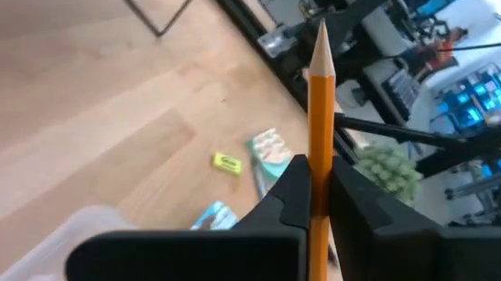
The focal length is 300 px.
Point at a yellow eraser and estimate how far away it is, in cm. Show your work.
Pixel: (228, 163)
Edges: (213, 158), (241, 168)
Apparent size = √((241 - 213)² + (168 - 158)²) = 30 px
Physical size ≈ 4.3 cm
Depth = focal length × physical size / apparent size = 300 × 4.3 / 30 = 43.0 cm
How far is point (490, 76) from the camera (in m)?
4.32
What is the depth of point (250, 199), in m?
0.42
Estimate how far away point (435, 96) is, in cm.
475.4
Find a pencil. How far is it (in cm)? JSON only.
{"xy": [321, 71], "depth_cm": 8.3}
